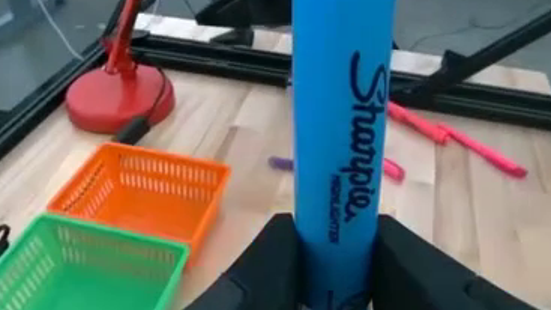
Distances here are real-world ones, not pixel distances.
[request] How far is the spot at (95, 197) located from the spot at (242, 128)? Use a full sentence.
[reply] In the real scene, the spot at (95, 197) and the spot at (242, 128) are separated by 220 millimeters, point to point.
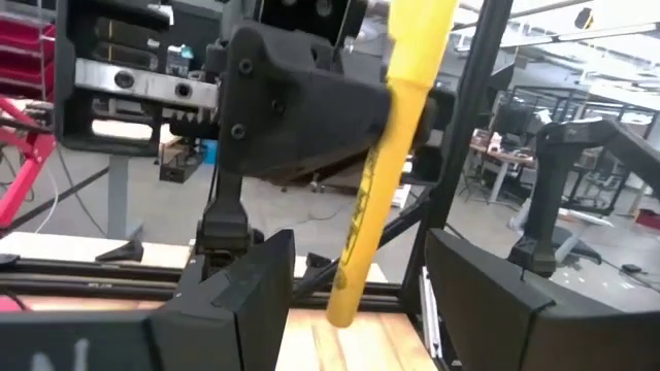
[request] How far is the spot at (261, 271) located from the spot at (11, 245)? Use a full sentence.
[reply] In the real scene, the spot at (261, 271) and the spot at (11, 245) are separated by 767 millimeters, point to point.
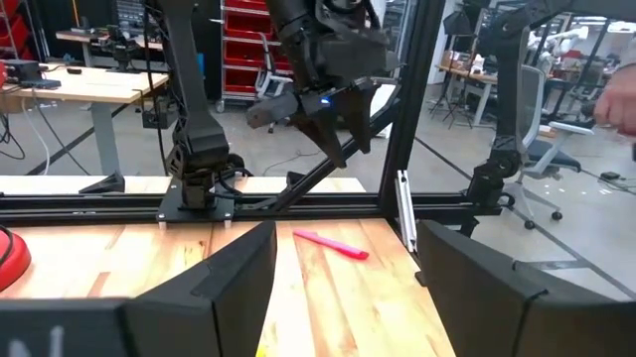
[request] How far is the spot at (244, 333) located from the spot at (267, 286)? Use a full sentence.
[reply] In the real scene, the spot at (244, 333) and the spot at (267, 286) are separated by 19 millimeters, point to point.
